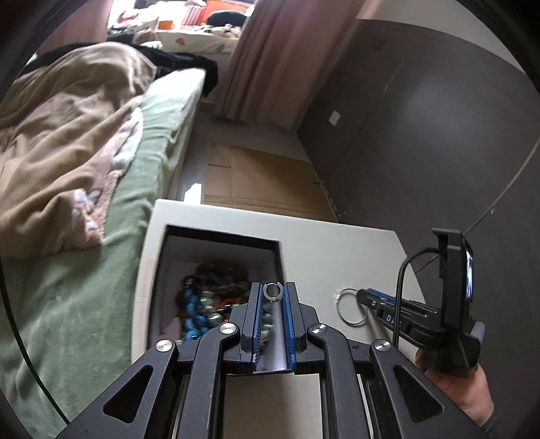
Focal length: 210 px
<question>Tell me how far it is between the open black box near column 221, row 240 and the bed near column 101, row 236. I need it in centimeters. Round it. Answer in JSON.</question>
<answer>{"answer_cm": 15}</answer>
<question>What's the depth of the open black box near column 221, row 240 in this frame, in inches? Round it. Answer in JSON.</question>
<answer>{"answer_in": 7}</answer>
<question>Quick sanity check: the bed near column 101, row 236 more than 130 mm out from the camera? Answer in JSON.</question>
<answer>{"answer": true}</answer>
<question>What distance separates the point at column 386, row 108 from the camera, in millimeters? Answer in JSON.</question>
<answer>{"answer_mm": 734}</answer>
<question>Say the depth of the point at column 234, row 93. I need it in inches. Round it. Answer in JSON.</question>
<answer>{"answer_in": 45}</answer>
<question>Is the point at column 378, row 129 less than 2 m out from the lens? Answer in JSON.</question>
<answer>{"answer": true}</answer>
